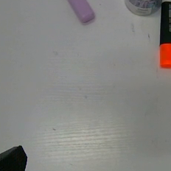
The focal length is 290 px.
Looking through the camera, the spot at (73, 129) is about 16.2 inches away.
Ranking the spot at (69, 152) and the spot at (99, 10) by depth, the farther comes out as the spot at (99, 10).
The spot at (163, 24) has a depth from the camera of 17.1 inches.
